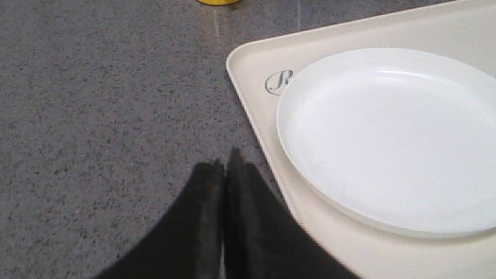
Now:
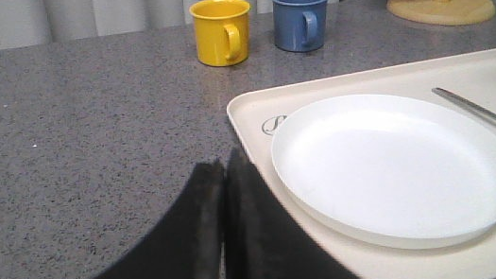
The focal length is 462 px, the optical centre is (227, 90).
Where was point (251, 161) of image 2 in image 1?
[253, 129]
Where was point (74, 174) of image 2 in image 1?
[59, 140]
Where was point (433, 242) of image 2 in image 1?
[453, 235]
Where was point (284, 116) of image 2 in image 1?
[290, 72]
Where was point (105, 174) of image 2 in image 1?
[93, 140]
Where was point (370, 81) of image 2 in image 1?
[385, 26]
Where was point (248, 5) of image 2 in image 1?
out of view
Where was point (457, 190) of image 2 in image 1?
[480, 166]
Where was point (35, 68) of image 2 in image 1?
[12, 4]
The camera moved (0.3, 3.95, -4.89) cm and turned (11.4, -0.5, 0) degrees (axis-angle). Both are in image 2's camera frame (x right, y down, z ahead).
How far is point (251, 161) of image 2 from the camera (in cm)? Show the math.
In image 1: (253, 129)
Lens distortion: small
Without the rotation = (253, 129) rotated by (-11.4, 0.5, 0) degrees = (258, 224)
Shift in y = 224 - 161 = 63 px
Pixels from centre = 224 - 90 = 134 px
Depth = (focal length * move down - pixels from centre * move ahead) / shift = (462 * 3.95 - 134 * (-4.89)) / 63 = (1824.9 - (-655.26)) / 63 = 2480.16 / 63 = 39.4 cm
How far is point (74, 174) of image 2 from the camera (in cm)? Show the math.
In image 1: (59, 140)
Lens distortion: small
Without the rotation = (59, 140) rotated by (-11.4, 0.5, 0) degrees = (56, 236)
Shift in y = 236 - 174 = 62 px
Pixels from centre = 236 - 90 = 146 px
Depth = (focal length * move down - pixels from centre * move ahead) / shift = (462 * 3.95 - 146 * (-4.89)) / 62 = (1824.9 - (-713.94)) / 62 = 2538.84 / 62 = 40.9 cm
